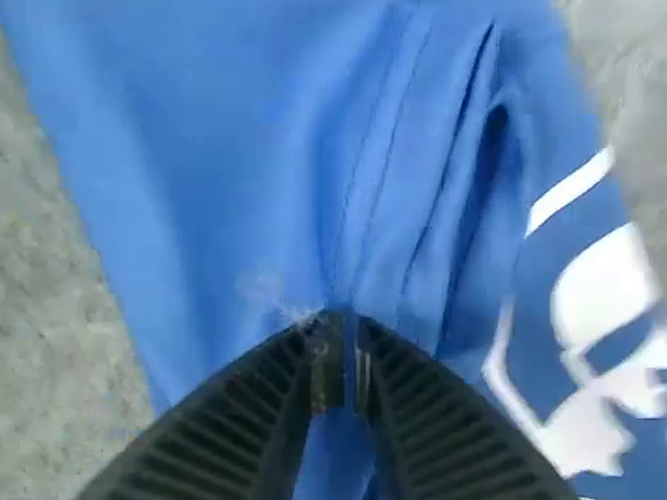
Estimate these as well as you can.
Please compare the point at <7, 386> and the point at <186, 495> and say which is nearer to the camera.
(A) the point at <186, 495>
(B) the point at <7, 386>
(A) the point at <186, 495>
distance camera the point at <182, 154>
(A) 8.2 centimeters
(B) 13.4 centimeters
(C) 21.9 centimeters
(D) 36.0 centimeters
(B) 13.4 centimeters
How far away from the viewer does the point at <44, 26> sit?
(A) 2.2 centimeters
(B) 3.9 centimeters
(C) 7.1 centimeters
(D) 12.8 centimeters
(D) 12.8 centimeters
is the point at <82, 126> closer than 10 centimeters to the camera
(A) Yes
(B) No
(B) No
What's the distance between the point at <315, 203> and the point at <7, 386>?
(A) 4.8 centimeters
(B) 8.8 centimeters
(B) 8.8 centimeters
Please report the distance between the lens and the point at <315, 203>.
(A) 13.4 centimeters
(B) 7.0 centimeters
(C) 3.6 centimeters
(A) 13.4 centimeters
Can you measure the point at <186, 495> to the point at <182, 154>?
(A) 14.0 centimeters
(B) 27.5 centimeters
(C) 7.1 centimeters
(C) 7.1 centimeters
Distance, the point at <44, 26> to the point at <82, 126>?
2.0 centimeters.
